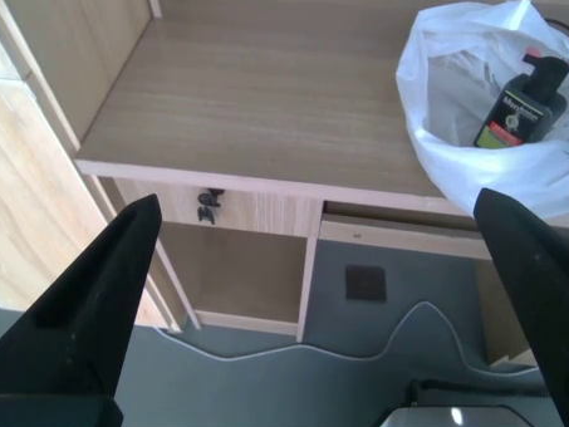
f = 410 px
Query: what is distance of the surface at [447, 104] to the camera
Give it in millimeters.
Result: 580 millimeters.
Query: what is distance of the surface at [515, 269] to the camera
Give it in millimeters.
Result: 109 millimeters.
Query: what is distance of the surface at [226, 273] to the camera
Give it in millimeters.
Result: 1081 millimeters.
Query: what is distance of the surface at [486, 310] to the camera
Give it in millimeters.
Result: 1133 millimeters.
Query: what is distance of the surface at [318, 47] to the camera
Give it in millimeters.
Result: 673 millimeters.
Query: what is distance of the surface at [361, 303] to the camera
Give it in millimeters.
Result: 1174 millimeters.
